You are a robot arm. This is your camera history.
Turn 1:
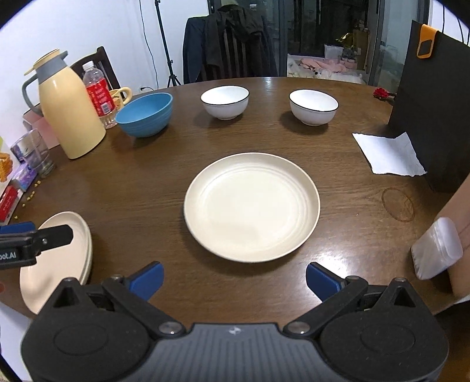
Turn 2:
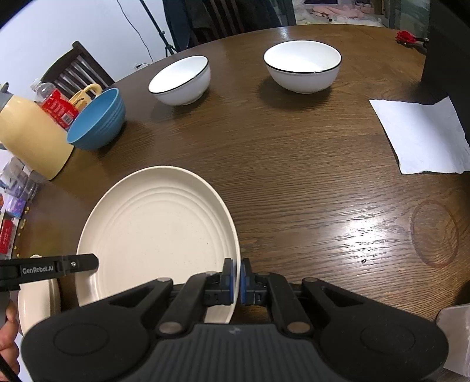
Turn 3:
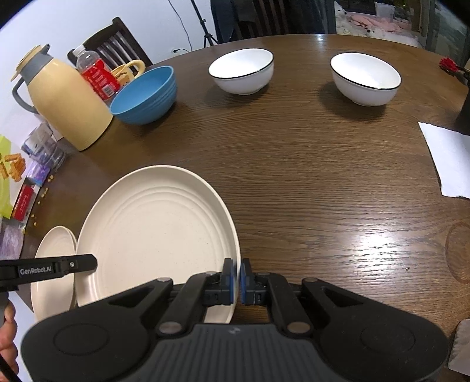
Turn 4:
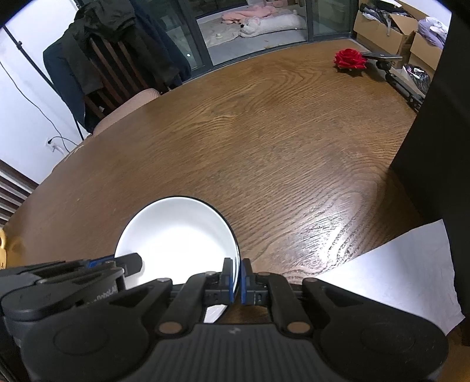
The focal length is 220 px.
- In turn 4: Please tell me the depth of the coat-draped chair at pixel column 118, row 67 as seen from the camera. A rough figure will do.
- 71 cm
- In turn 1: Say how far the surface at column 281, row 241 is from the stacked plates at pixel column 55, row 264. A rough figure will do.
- 40 cm
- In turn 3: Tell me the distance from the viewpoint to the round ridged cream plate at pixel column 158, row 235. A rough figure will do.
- 19 cm
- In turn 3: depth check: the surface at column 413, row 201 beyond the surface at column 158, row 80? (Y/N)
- N
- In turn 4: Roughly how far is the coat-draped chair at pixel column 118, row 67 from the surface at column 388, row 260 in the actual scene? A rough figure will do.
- 111 cm
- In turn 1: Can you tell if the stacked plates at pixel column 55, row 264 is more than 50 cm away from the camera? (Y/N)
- N
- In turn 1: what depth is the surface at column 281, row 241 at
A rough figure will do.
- 30 cm
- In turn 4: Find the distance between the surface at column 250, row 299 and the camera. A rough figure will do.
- 10 cm
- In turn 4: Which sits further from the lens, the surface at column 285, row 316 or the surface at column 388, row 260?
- the surface at column 388, row 260
